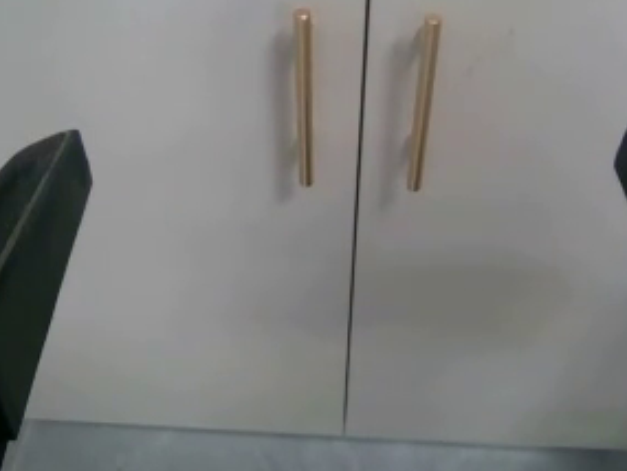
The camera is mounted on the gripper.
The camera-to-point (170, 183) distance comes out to 56.8 centimetres.
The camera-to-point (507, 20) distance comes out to 44.9 centimetres.
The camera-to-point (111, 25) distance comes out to 45.8 centimetres.
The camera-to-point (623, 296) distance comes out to 66.2 centimetres.
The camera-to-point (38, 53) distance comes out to 47.7 centimetres.
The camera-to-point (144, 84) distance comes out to 49.5 centimetres.
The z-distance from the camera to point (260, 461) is 97.4 centimetres.
